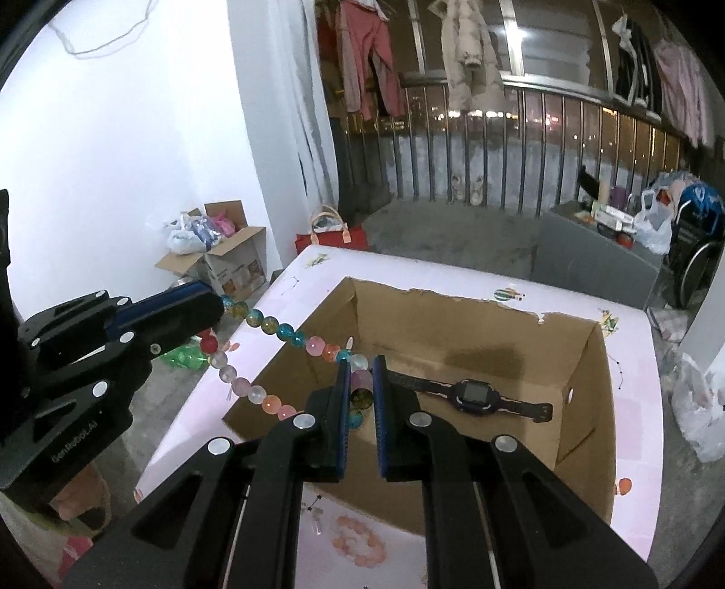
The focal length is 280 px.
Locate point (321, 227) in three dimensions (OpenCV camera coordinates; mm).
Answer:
(-188, -361, 1353)

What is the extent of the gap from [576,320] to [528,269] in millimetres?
1237

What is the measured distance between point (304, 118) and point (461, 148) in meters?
1.273

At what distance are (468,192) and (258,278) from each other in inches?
64.66

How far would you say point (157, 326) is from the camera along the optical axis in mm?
92

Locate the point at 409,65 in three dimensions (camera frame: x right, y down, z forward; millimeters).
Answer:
(396, -1832, 1581)

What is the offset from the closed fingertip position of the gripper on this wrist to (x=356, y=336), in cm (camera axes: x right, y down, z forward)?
(-0.4, 1.2, 23.8)

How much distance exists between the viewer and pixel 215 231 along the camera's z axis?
111.2 cm

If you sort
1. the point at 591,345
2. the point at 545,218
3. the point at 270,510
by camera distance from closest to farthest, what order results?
the point at 270,510, the point at 591,345, the point at 545,218

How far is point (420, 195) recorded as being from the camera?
84.89 inches

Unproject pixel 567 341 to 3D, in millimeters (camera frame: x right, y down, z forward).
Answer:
(215, 44, 227)

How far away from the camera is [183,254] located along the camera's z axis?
109.7cm

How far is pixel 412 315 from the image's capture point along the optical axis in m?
0.310

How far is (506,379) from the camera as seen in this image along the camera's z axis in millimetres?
294

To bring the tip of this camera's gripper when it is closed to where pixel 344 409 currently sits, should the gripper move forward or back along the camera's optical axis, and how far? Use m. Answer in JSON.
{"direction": "back", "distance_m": 0.045}

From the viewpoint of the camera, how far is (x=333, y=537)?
0.187 m

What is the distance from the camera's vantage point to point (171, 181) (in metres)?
1.122

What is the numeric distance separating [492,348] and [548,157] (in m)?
1.951

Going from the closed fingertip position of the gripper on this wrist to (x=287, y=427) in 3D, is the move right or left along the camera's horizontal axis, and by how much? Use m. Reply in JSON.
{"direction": "left", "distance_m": 0.022}

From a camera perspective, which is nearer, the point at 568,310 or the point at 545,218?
the point at 568,310

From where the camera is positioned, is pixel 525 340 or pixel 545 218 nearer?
pixel 525 340

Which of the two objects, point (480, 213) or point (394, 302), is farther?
point (480, 213)

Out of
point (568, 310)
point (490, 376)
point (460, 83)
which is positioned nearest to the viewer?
point (490, 376)

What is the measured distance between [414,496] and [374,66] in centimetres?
207.6

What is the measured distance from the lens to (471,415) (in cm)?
26.7

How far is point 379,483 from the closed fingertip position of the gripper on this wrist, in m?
0.174

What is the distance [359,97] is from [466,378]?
5.158 feet
